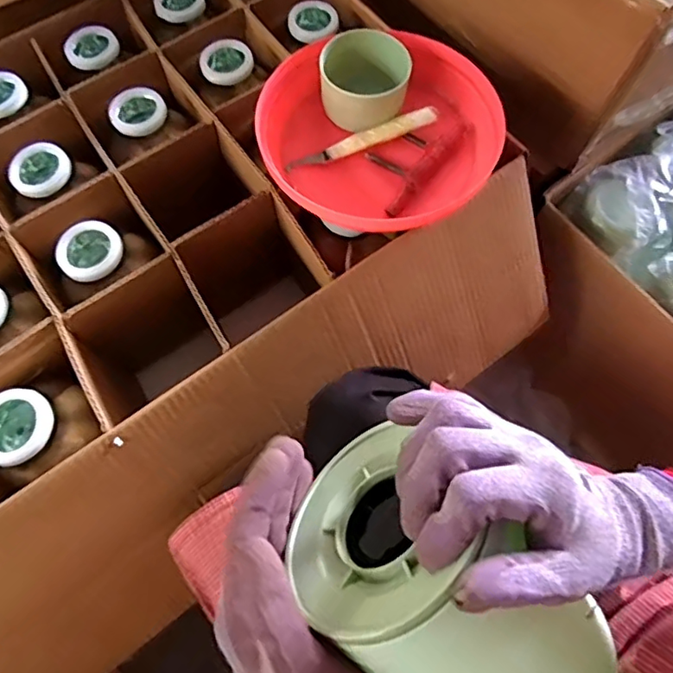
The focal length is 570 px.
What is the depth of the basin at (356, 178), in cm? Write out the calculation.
Edges: (254, 132), (506, 132)
Physical size ≈ 24.9 cm
Apparent size = 506 − 254 = 252 px
Depth = focal length × physical size / apparent size = 570 × 24.9 / 252 = 56.3 cm
